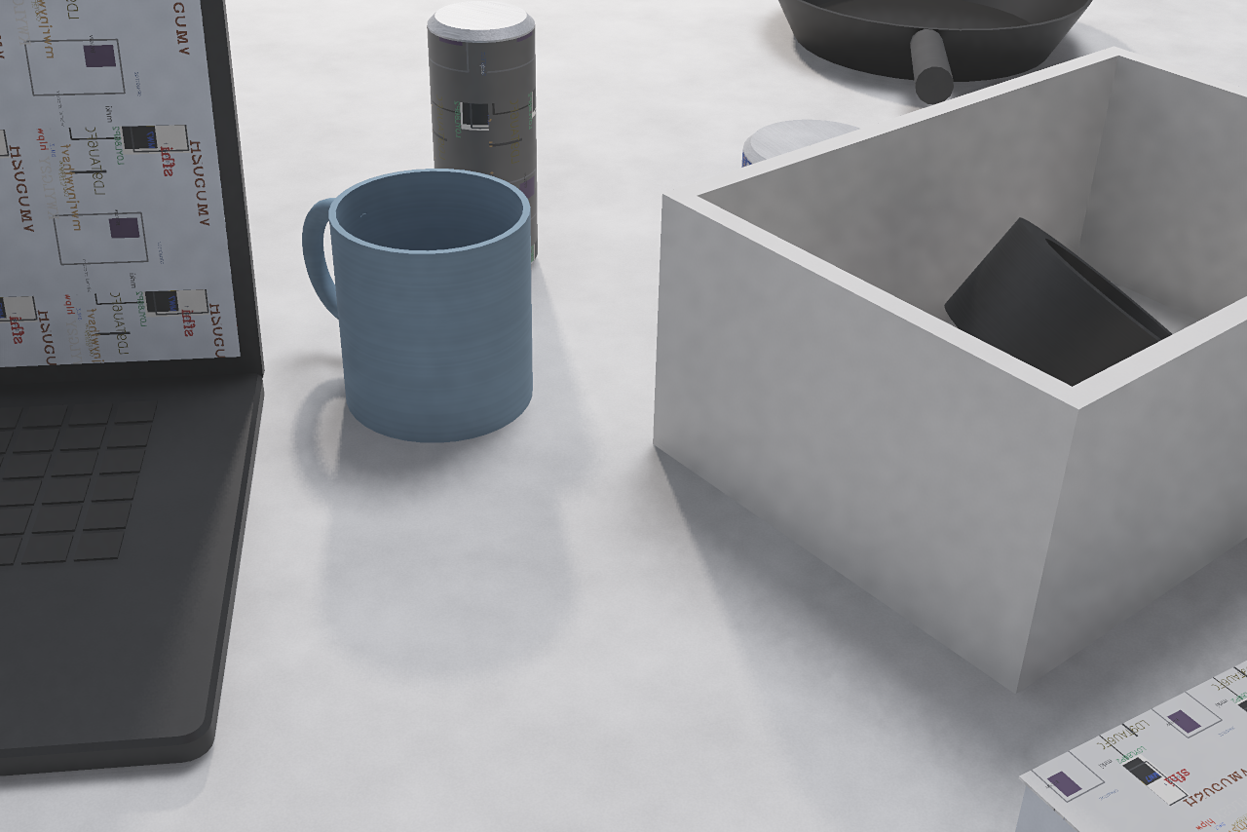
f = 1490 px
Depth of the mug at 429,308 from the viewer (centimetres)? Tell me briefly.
61.8 centimetres or so.
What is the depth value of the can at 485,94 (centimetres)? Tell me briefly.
Somewhere near 72.6 centimetres.
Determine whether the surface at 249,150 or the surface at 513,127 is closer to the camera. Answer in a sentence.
The surface at 513,127 is nearer the lens.
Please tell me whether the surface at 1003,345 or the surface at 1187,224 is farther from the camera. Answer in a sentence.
I'd go with the surface at 1187,224.
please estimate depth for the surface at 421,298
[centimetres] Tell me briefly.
Around 61.6 centimetres.
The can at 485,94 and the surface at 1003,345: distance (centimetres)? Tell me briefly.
Approximately 28.4 centimetres.
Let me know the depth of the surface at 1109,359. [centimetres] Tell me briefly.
58.6 centimetres.
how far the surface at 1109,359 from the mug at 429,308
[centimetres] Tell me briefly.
approx 27.4 centimetres
